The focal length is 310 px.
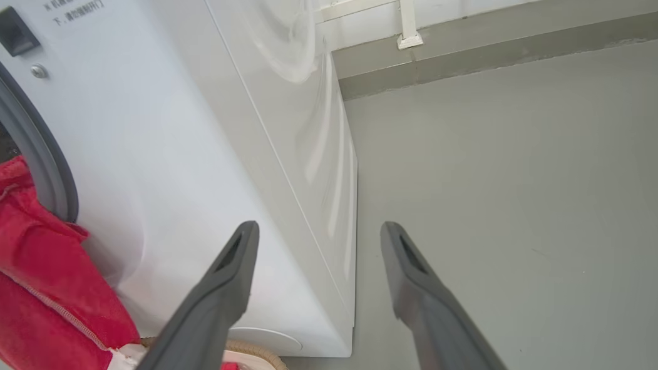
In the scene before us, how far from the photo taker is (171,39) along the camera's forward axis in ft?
0.462

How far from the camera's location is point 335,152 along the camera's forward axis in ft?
1.584

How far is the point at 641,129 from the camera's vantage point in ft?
1.986

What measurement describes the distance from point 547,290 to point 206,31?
524 mm

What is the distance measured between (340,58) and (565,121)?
0.647m

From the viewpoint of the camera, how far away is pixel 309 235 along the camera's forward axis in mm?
305

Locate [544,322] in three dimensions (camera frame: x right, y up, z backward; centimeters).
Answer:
(28.5, -18.2, -41.8)

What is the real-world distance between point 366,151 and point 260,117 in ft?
1.843

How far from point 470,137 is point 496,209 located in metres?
0.213

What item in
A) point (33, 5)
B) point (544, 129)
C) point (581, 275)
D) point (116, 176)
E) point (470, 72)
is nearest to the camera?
point (33, 5)

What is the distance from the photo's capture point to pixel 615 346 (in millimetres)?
377

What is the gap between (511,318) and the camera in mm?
432

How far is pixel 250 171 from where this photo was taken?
0.202 metres

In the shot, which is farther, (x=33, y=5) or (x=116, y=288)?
(x=116, y=288)

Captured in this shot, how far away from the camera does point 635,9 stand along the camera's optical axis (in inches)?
31.88

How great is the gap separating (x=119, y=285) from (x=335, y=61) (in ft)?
2.964

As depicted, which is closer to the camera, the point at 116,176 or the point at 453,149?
the point at 116,176

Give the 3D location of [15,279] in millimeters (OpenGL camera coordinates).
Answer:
(-287, -87, -255)

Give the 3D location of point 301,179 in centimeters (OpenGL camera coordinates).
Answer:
(-2.7, 0.5, -30.1)

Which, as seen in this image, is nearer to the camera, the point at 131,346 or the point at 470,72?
the point at 131,346

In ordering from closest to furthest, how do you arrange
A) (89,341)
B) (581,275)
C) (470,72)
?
(89,341) → (581,275) → (470,72)

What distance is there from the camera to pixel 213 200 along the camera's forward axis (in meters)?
0.212

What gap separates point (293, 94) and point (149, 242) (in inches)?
7.62
